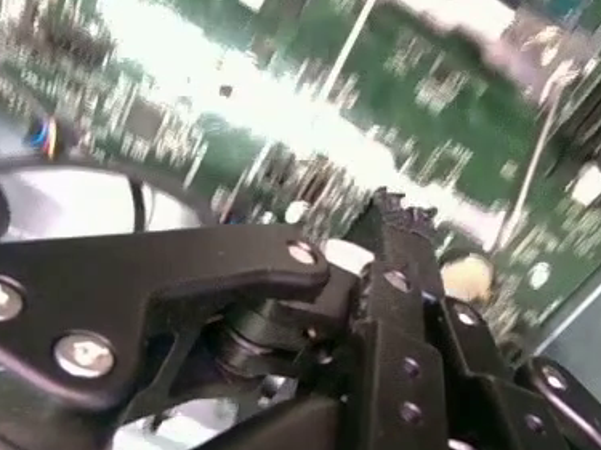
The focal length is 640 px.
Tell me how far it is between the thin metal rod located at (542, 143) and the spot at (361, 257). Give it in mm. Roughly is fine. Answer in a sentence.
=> As the crow flies, the thin metal rod located at (542, 143) to the spot at (361, 257) is 95 mm.
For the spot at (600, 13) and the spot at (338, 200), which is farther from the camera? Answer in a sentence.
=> Of the spot at (600, 13) and the spot at (338, 200), the one sitting further away is the spot at (338, 200).
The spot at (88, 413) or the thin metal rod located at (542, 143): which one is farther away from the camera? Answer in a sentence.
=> Given the spot at (88, 413) and the thin metal rod located at (542, 143), the farther one from the lens is the thin metal rod located at (542, 143).
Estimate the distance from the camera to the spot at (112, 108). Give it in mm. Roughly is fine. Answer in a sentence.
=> The picture puts the spot at (112, 108) at a depth of 216 mm.
